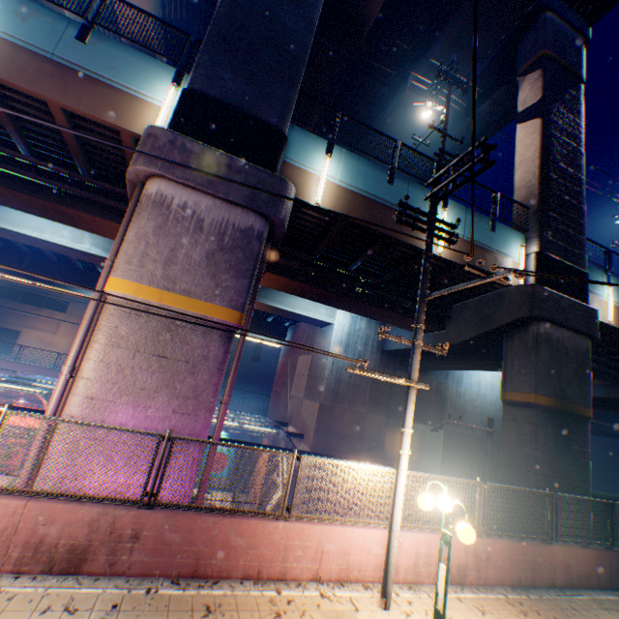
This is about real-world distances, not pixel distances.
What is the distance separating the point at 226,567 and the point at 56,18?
13894 mm

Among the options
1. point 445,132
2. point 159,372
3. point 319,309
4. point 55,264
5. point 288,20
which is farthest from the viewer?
point 55,264

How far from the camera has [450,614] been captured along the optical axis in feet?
19.5

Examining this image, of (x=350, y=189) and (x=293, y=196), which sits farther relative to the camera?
(x=350, y=189)

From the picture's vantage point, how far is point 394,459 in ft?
63.1

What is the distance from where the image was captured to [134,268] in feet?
24.1

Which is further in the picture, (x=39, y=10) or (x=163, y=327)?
(x=39, y=10)

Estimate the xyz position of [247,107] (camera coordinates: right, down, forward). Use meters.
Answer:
(-1.85, -5.97, 9.16)

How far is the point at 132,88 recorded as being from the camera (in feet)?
28.8

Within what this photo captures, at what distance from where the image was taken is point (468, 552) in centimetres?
727

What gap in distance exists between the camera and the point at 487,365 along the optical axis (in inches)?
570

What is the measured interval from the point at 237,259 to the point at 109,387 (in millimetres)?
4168

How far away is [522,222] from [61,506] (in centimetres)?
1750

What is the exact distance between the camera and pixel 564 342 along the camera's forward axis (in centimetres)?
1207

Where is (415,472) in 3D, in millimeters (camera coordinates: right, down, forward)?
(2443, 3760, 7141)

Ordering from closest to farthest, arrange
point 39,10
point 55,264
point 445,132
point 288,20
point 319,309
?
point 39,10, point 288,20, point 445,132, point 319,309, point 55,264

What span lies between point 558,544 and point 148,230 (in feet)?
44.0

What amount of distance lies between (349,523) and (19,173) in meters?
14.2

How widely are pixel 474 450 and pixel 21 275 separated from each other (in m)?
40.2

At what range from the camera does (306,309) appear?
1898 cm

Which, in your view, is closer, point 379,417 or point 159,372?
point 159,372

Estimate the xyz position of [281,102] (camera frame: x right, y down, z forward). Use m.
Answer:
(-0.86, -6.44, 9.61)

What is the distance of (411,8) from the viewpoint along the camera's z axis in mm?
17938
